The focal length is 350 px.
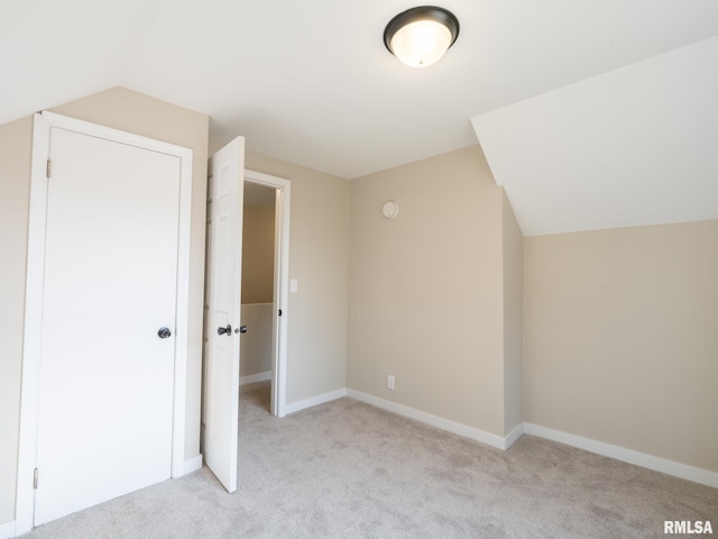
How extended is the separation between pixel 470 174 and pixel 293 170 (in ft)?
5.41

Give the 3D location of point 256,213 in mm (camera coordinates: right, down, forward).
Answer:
(-1620, -876, 5469)

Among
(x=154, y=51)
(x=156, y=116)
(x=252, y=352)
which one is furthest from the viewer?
(x=252, y=352)

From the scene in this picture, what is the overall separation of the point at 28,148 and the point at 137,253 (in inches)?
27.0

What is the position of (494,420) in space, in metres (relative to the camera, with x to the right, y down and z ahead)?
(1.05, 1.17, 2.68)

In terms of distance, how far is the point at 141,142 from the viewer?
2068 mm

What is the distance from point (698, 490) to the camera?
6.94 feet

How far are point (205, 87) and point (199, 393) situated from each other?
1913 mm

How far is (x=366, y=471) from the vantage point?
90.2 inches

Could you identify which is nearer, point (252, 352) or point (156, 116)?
point (156, 116)

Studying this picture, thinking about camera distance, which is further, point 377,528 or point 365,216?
point 365,216

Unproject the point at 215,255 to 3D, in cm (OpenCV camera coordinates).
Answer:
(-97, -9, 234)

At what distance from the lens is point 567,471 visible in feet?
7.59

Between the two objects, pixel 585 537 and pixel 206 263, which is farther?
pixel 206 263

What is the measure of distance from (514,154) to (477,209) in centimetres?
51

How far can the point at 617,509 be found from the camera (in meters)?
1.92

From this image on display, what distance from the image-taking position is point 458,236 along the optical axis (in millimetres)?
2941

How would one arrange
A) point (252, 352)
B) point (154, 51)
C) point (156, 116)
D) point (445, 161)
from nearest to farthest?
1. point (154, 51)
2. point (156, 116)
3. point (445, 161)
4. point (252, 352)

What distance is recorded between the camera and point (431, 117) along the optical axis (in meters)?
2.38

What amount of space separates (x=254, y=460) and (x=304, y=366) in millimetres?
1109

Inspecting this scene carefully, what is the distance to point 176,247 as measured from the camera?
2.20 metres

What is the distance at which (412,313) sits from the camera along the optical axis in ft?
10.7

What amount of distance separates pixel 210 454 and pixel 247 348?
2.13 metres
